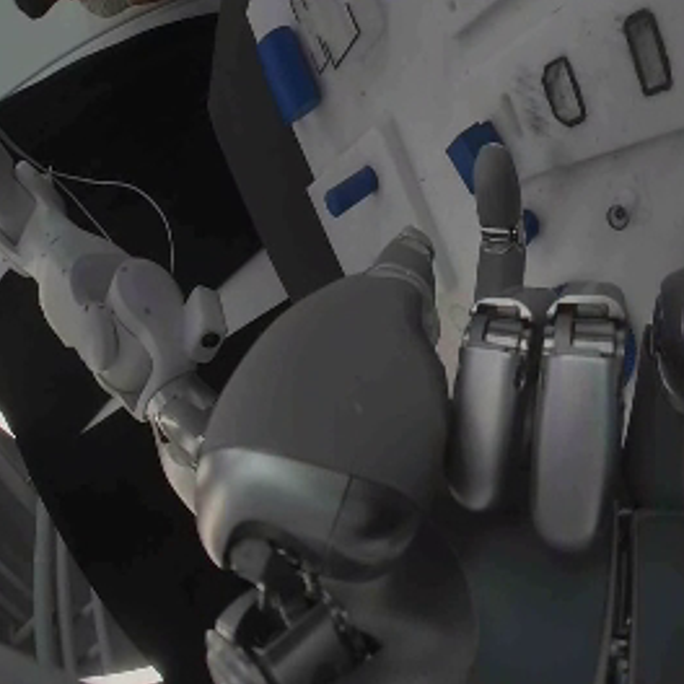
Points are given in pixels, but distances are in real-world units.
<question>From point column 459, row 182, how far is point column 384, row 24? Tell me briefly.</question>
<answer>Roughly 8.6 centimeters in a straight line.</answer>
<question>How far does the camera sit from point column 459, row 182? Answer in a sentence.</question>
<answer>Point column 459, row 182 sits about 18.0 centimeters away.</answer>
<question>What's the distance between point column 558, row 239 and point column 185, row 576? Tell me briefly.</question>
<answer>Roughly 147.4 centimeters in a straight line.</answer>
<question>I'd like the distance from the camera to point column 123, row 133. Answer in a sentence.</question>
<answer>The camera is 134.6 centimeters from point column 123, row 133.</answer>
